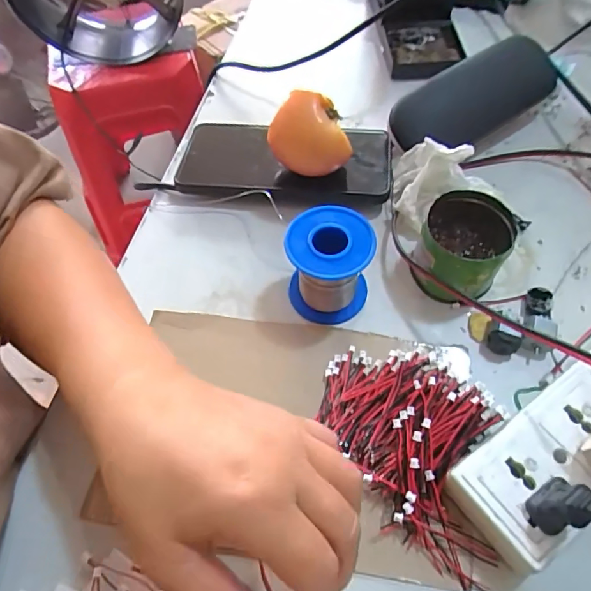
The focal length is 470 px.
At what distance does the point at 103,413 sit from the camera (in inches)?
8.12

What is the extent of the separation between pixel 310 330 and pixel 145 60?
84.0cm

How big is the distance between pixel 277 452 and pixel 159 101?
0.916m

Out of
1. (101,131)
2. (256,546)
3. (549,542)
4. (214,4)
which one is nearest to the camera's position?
(256,546)

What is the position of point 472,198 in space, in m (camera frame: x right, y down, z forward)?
(0.116, -0.064, 0.310)

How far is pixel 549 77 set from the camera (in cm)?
38.1

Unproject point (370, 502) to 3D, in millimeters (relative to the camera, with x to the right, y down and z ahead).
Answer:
(41, 115, 262)

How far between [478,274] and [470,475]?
0.400ft

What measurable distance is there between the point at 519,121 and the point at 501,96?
0.102 feet

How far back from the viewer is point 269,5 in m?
0.561

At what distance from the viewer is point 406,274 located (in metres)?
0.337

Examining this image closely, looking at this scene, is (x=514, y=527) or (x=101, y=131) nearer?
(x=514, y=527)

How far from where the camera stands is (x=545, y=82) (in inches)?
15.13

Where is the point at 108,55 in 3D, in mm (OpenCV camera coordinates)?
(-390, -502, 988)

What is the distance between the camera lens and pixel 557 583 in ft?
0.789

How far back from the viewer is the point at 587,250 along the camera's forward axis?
33.9 centimetres

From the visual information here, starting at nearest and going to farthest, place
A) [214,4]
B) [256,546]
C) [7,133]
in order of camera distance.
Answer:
[256,546]
[7,133]
[214,4]

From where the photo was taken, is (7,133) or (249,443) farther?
(7,133)

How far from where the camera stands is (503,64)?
1.230 feet

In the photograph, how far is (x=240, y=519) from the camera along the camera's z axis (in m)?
0.176

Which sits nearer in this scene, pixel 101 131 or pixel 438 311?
pixel 438 311

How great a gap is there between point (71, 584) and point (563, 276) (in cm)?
35.6

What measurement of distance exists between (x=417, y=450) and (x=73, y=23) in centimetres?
106.5
